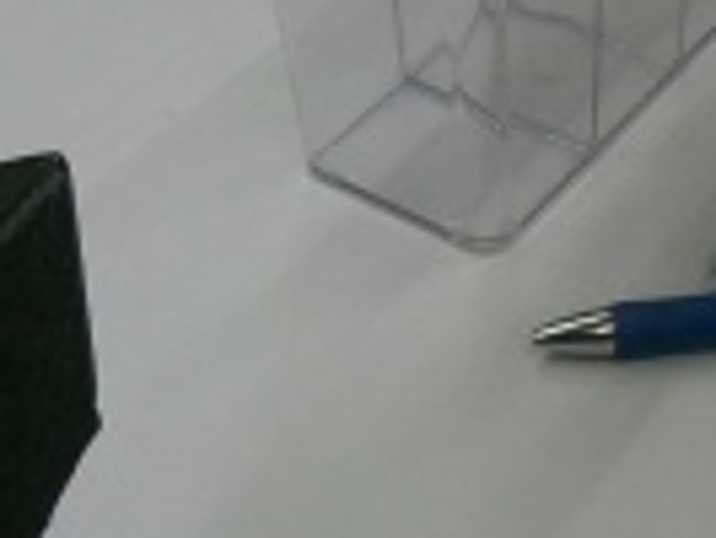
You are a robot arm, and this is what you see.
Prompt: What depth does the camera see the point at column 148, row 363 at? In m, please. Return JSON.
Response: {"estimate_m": 0.252}

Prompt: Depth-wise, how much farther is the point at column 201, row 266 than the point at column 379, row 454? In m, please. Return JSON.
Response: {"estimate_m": 0.044}

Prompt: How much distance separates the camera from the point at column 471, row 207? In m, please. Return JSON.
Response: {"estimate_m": 0.257}

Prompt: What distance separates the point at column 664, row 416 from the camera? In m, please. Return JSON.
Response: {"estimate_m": 0.224}

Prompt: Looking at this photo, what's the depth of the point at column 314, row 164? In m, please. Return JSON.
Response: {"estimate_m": 0.283}

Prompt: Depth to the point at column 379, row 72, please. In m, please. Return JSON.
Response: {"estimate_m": 0.249}

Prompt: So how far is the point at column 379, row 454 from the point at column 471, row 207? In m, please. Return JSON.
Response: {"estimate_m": 0.062}

